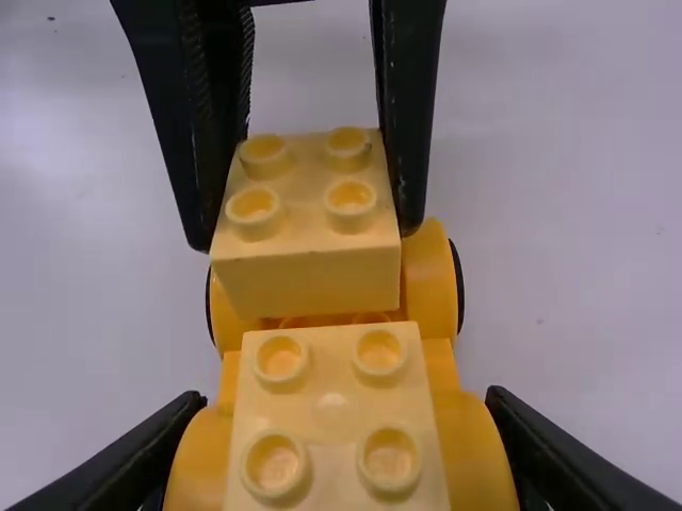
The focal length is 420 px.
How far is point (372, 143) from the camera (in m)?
0.09
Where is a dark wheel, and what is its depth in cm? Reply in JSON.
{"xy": [455, 256], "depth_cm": 10.5}
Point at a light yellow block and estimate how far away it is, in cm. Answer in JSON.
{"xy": [306, 245], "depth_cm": 7.2}
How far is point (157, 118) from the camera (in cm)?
6.8
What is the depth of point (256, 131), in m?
0.19
